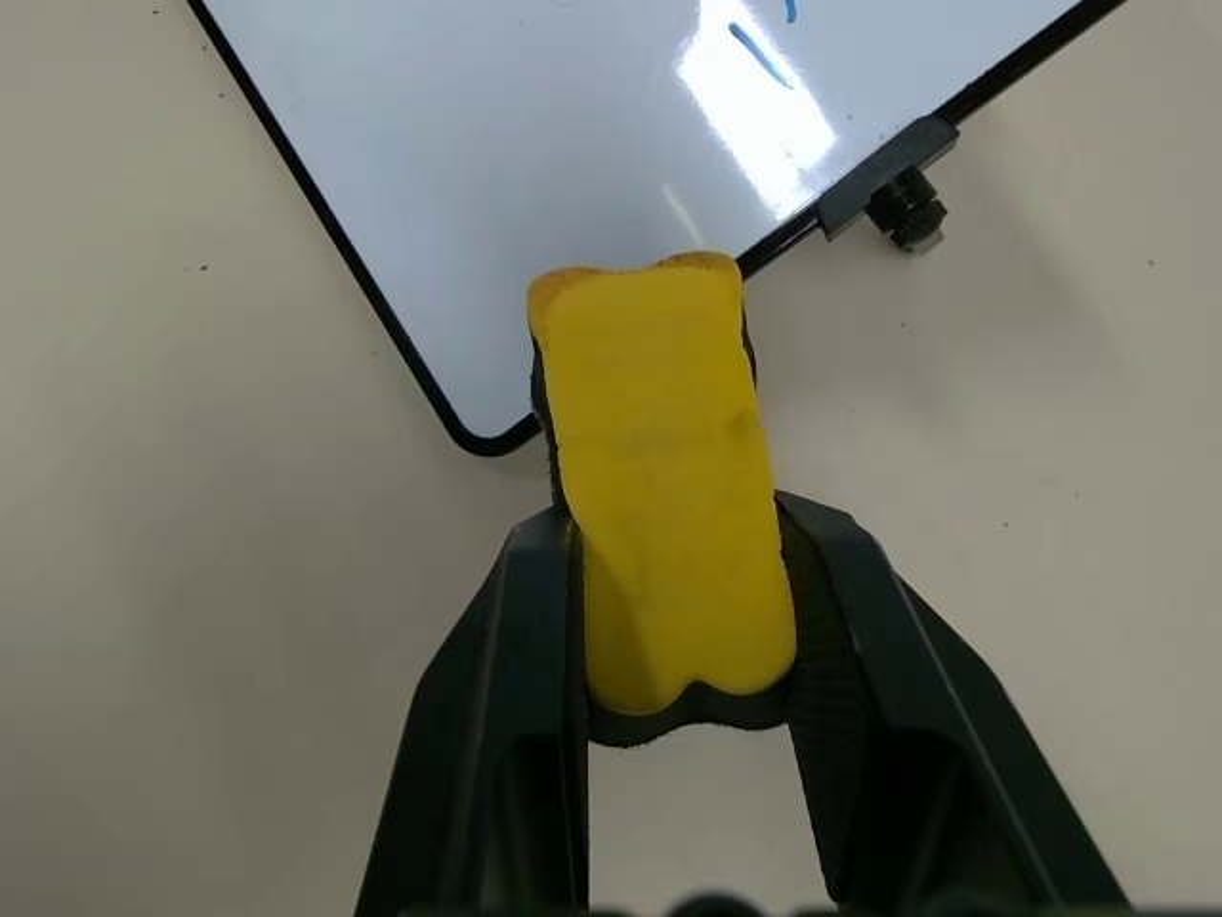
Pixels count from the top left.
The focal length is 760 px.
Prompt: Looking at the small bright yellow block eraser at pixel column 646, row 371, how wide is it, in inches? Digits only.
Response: 0.9

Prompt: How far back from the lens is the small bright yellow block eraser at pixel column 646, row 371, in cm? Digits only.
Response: 9.4

